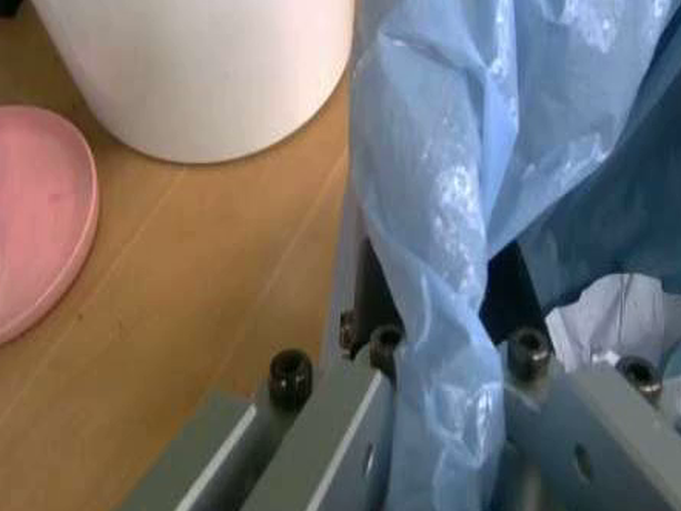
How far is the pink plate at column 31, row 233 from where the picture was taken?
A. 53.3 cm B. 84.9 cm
A. 53.3 cm
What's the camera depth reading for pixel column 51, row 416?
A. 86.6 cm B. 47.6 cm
B. 47.6 cm
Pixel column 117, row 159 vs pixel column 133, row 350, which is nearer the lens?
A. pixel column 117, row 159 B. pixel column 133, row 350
B. pixel column 133, row 350
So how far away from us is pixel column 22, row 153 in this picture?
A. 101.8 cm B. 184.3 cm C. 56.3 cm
C. 56.3 cm
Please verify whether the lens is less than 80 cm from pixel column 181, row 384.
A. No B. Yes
B. Yes
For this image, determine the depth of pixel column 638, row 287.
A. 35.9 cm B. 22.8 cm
B. 22.8 cm
